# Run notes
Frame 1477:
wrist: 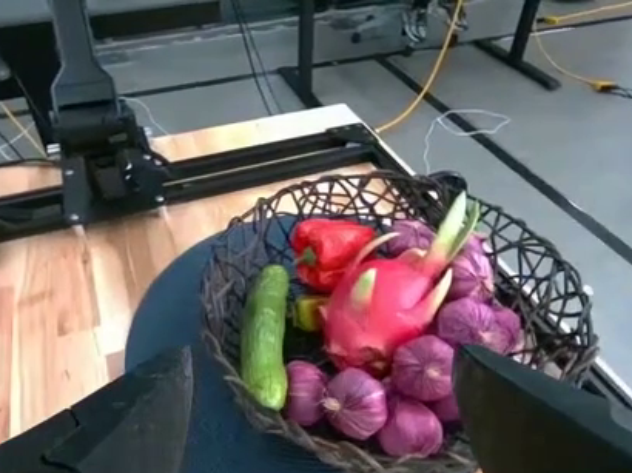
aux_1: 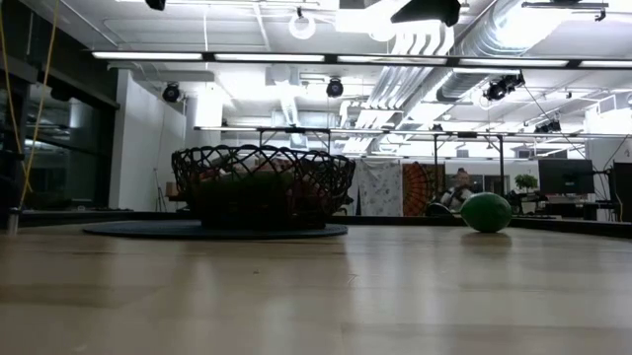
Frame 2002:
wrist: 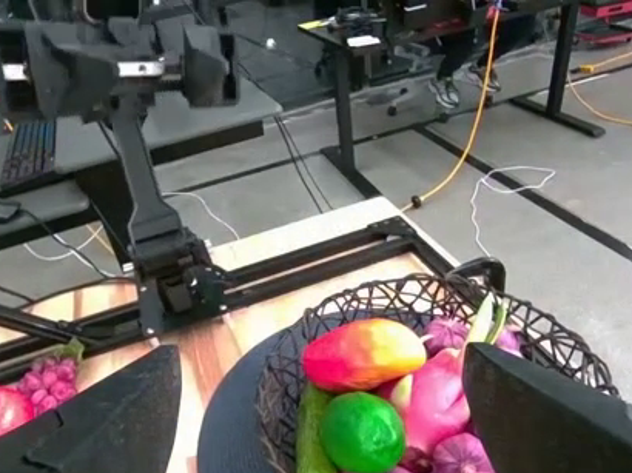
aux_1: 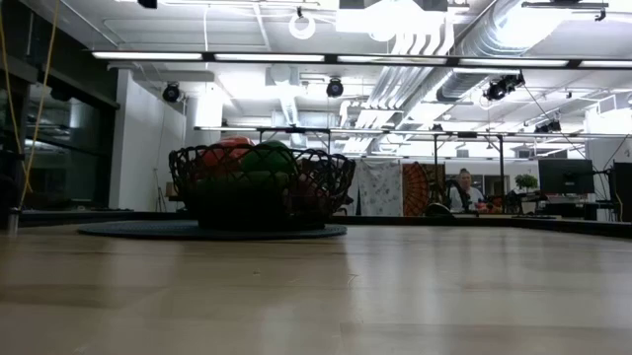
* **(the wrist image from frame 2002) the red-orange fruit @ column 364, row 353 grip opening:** 6.4 centimetres.
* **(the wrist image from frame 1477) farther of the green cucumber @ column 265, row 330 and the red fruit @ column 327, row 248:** The red fruit.
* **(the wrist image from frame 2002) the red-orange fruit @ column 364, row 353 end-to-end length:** 10.8 centimetres.
